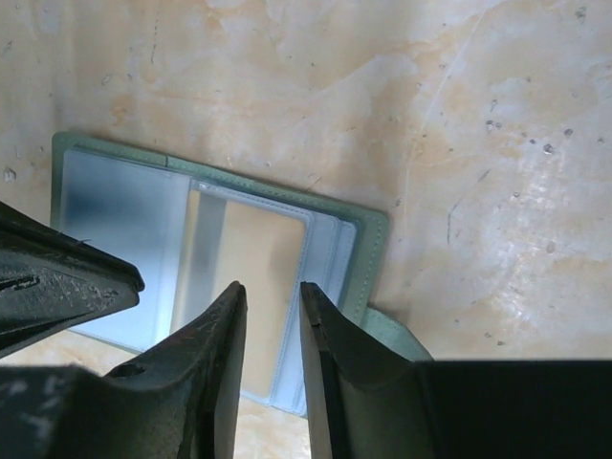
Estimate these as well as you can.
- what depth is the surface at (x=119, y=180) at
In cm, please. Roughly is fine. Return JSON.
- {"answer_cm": 20}
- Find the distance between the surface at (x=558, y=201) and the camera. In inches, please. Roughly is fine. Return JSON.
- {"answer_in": 6}
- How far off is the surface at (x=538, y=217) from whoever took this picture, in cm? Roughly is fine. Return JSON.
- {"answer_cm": 15}
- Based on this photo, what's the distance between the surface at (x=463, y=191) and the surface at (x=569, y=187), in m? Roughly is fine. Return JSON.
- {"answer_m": 0.03}
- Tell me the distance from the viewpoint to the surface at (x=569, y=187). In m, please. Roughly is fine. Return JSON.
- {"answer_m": 0.15}
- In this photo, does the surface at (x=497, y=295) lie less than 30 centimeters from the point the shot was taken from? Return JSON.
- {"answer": true}
